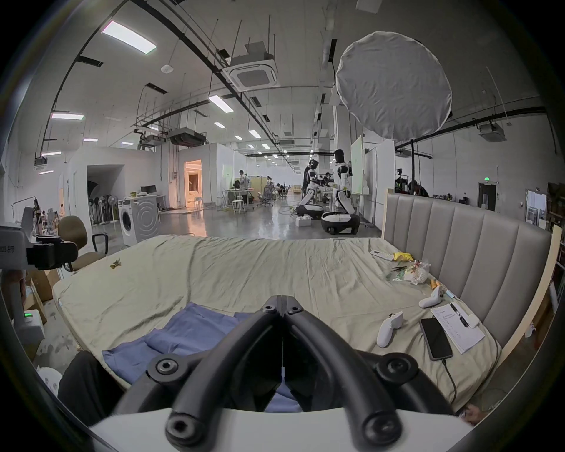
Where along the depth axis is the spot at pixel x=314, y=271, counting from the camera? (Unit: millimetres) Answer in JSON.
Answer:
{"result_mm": 723}
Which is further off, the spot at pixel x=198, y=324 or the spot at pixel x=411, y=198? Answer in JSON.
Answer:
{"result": "spot at pixel x=411, y=198"}
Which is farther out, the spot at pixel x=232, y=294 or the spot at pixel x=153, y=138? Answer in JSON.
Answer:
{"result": "spot at pixel x=153, y=138"}
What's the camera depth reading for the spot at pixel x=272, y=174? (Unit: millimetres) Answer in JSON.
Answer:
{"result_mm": 7574}
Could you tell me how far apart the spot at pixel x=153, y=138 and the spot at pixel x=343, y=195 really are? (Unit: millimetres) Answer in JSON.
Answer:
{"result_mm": 7839}
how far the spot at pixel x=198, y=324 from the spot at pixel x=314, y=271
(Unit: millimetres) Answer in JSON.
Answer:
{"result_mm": 514}
